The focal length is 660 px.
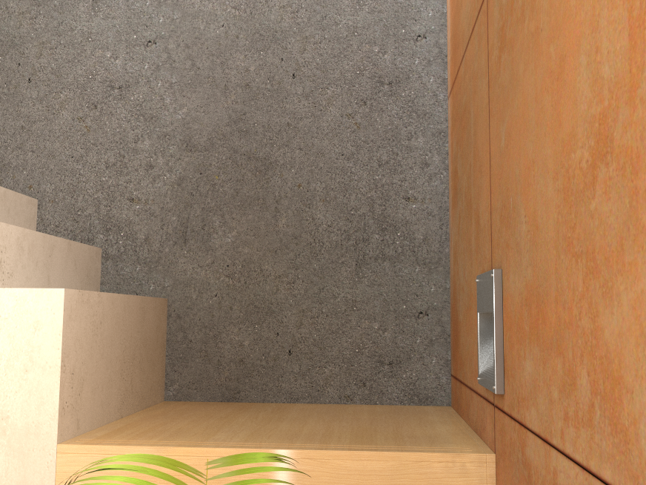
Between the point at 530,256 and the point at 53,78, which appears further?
the point at 53,78

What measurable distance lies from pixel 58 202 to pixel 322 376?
1.15 metres

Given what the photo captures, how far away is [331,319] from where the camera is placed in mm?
2300

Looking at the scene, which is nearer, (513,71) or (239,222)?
(513,71)

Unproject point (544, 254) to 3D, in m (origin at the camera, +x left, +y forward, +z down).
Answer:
(-0.35, 1.05, 0.02)

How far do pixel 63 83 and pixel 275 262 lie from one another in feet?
3.46

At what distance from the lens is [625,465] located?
2.33ft

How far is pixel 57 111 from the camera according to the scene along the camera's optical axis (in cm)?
246

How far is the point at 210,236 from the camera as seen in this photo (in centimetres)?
236

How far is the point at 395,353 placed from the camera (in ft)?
7.45

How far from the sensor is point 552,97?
3.31 ft

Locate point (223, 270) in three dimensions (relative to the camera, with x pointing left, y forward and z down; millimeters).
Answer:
(356, 2348, 99)

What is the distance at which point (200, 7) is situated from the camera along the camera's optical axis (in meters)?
2.47

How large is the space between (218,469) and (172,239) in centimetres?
108

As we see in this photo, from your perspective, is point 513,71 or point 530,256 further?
point 513,71

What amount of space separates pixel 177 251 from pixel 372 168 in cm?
76

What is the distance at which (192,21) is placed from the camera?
2.46 meters

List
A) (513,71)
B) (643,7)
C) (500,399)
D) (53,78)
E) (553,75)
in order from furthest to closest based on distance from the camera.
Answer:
(53,78) > (500,399) > (513,71) > (553,75) > (643,7)

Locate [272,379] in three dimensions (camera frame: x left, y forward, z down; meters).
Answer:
(0.17, 2.29, 0.48)

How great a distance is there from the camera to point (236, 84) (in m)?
2.42

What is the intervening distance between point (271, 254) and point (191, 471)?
5.87ft

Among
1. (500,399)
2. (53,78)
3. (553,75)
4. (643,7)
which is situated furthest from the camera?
(53,78)

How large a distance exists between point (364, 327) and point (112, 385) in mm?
866
